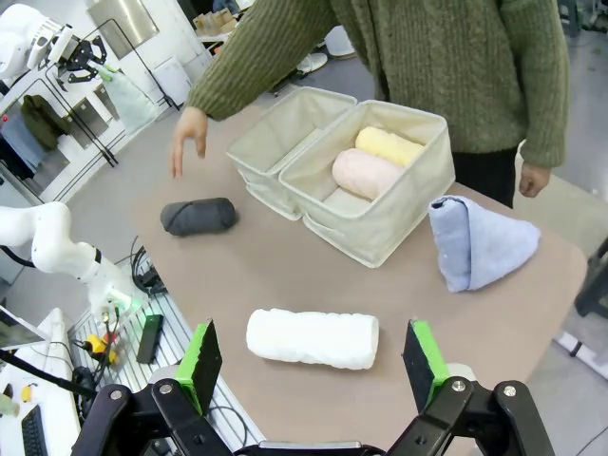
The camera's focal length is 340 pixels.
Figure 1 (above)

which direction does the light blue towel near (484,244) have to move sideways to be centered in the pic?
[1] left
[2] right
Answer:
1
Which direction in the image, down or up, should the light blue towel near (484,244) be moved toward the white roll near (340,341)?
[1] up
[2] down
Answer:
2
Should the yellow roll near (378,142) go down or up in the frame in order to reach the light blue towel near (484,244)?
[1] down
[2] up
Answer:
1
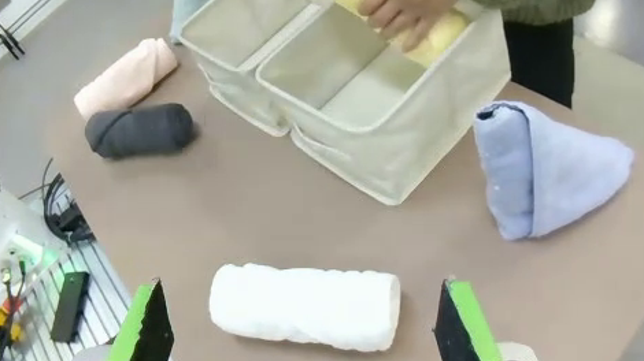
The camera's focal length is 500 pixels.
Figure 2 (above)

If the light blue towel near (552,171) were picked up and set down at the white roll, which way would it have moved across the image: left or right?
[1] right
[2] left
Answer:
2
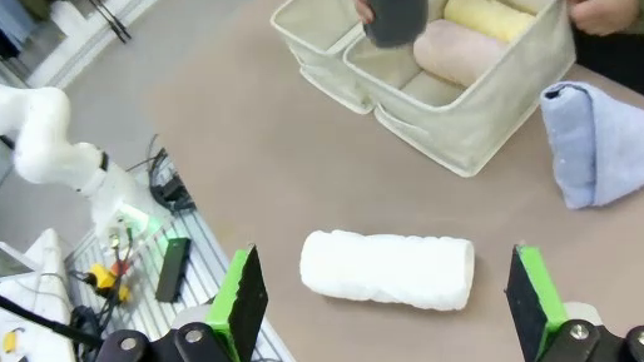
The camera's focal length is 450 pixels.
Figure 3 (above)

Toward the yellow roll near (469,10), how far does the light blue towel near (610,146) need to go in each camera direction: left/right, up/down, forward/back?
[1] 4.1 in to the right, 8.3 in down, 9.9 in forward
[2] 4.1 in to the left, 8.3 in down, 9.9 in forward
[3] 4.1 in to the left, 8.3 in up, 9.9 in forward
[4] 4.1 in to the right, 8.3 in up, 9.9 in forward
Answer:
3
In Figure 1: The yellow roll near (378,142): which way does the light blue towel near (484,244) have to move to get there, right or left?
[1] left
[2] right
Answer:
1
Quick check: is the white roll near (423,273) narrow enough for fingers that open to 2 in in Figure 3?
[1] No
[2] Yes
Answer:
1
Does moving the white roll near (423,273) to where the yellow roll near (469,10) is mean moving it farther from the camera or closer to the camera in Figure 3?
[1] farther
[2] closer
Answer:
1
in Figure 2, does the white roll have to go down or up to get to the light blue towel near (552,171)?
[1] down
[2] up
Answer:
2
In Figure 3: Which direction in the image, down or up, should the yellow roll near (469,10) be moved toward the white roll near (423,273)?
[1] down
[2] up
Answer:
1
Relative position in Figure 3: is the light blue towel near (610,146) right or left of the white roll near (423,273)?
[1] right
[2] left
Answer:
1
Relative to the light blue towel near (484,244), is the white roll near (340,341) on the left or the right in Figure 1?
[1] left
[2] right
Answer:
1
